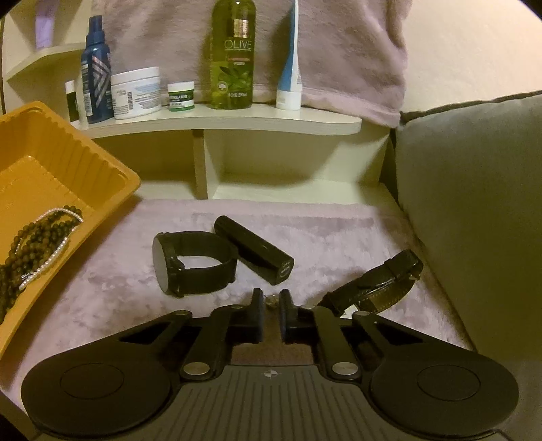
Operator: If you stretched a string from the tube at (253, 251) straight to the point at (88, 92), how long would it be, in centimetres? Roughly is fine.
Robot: About 29 centimetres apart.
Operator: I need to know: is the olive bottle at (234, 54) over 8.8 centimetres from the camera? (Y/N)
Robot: Y.
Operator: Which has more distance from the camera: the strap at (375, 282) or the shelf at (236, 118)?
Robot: The shelf sits farther back.
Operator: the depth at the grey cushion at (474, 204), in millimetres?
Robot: Roughly 149 millimetres.
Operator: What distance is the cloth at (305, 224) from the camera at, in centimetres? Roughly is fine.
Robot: I'd say 25 centimetres.
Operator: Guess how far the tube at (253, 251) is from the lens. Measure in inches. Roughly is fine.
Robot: Depth: 7 inches.
